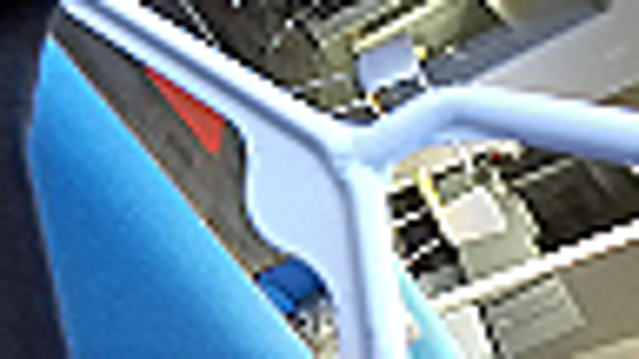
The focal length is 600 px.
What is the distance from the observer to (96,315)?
2.536ft

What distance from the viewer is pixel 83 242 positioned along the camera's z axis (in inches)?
28.73

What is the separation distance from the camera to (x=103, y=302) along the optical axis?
770 millimetres

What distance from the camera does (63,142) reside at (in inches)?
26.95

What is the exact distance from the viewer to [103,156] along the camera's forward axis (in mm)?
725

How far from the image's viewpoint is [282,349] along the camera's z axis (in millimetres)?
952

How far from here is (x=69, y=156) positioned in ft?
2.300
